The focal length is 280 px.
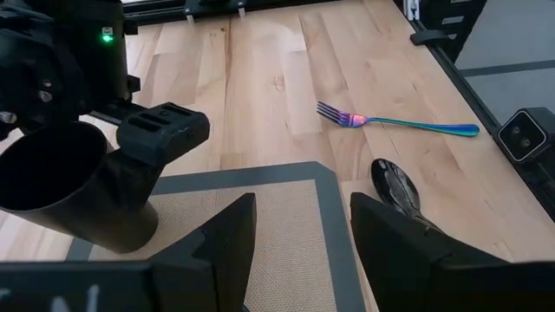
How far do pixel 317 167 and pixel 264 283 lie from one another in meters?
0.143

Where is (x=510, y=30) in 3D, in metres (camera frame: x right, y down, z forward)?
(1.489, -0.827, 1.796)

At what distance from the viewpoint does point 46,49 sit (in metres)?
0.156

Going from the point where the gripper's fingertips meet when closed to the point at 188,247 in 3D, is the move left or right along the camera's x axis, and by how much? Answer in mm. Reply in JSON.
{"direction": "left", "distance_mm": 31}

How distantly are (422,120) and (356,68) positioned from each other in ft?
0.457

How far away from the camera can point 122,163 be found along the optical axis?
179mm

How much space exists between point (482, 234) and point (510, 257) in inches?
1.09

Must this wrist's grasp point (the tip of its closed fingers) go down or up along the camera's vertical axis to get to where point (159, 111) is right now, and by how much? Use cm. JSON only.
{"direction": "up", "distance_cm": 5.0}

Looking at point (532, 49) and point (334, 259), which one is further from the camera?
point (532, 49)

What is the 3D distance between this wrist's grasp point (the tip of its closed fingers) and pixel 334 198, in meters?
0.209

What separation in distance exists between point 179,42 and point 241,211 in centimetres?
54.0

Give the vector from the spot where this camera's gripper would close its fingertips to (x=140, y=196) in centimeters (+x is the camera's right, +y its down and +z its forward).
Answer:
(-11.9, 1.0, 10.9)

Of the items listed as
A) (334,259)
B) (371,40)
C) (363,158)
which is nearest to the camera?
(334,259)

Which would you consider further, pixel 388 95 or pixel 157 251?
pixel 388 95

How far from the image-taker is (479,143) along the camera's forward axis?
340mm

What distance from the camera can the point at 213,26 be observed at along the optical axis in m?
0.562

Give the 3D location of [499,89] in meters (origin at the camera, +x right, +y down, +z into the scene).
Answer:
(1.171, -0.369, 1.484)

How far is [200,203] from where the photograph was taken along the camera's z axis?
319 mm

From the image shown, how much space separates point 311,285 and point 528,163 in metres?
0.270

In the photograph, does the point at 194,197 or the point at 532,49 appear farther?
the point at 532,49

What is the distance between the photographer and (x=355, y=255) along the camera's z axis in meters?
0.272

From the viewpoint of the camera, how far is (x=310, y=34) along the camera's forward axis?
20.37 inches

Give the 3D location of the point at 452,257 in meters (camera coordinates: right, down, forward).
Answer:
(0.036, 0.021, 0.058)

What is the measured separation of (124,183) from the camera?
0.207 meters

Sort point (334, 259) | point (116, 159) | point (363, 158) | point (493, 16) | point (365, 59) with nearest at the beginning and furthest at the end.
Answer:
1. point (116, 159)
2. point (334, 259)
3. point (363, 158)
4. point (365, 59)
5. point (493, 16)

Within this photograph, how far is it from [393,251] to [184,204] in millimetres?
284

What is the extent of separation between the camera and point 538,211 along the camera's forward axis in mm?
283
